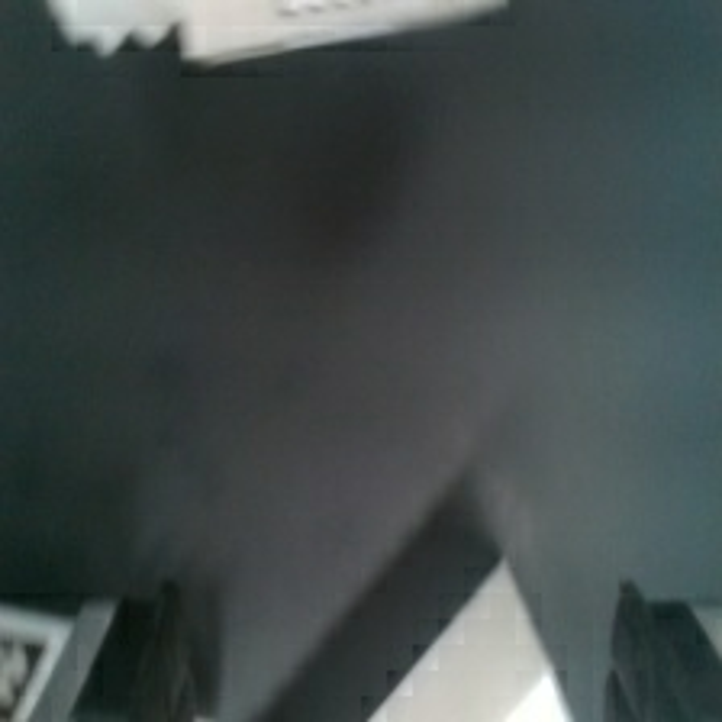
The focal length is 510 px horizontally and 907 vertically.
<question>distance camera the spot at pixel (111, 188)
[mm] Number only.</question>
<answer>128</answer>
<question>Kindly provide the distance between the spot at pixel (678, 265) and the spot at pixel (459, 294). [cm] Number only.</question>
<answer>6.5</answer>
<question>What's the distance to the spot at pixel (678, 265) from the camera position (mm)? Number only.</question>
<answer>149</answer>
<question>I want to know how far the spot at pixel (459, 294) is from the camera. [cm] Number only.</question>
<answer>14.3</answer>
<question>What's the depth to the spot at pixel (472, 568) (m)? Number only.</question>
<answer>0.158</answer>
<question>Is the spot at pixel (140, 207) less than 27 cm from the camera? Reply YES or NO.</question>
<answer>YES</answer>
